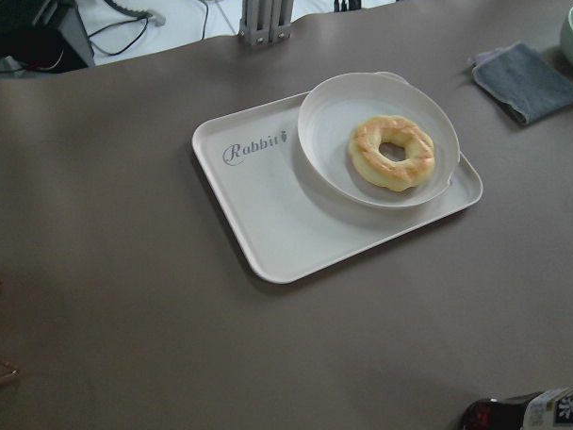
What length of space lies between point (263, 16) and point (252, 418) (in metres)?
0.512

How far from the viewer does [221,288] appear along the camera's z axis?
0.453 metres

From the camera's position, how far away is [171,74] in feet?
2.060

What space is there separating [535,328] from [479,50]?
18.54 inches

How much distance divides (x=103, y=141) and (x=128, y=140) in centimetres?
3.1

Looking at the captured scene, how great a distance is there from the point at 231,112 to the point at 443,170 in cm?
28.7

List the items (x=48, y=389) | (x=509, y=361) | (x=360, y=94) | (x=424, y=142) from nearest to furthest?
(x=48, y=389) < (x=509, y=361) < (x=424, y=142) < (x=360, y=94)

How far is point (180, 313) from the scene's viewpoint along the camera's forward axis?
435 millimetres

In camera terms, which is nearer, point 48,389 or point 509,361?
point 48,389

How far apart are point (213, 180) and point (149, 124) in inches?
5.18

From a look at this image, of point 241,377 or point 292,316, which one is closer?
point 241,377

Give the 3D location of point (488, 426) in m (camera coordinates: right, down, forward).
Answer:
(0.167, 0.174, 0.359)

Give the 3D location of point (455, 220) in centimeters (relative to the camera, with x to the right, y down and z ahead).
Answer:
(20.2, 0.6, 52.6)

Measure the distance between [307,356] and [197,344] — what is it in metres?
0.107

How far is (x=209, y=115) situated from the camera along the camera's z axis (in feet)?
1.927

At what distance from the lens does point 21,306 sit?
1.402 ft

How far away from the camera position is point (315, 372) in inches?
16.29

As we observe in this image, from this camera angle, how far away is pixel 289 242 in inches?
19.00

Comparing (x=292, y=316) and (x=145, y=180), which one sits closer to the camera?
(x=292, y=316)

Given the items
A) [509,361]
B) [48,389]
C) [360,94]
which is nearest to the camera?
[48,389]

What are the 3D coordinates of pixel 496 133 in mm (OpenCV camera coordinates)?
(291, -113, 611)

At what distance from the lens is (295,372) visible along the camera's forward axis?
0.413m

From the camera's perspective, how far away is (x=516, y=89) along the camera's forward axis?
0.655 m
